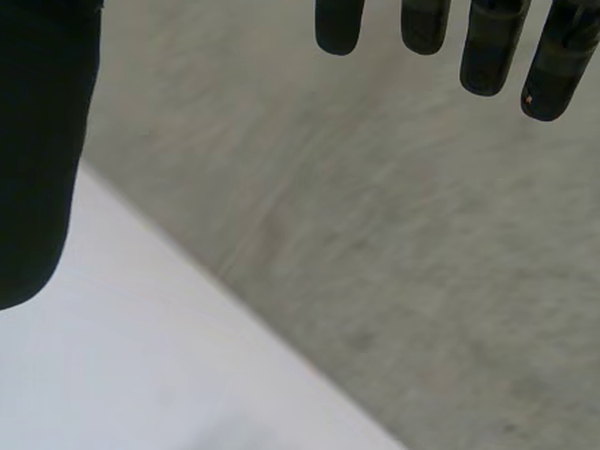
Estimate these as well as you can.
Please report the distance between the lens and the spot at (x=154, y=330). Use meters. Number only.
0.562

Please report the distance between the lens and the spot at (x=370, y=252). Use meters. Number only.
0.676

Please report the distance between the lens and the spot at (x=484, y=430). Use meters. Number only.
0.632

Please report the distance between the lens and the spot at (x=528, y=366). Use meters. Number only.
0.613

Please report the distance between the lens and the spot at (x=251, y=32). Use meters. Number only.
0.723

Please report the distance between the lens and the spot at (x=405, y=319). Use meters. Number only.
0.663

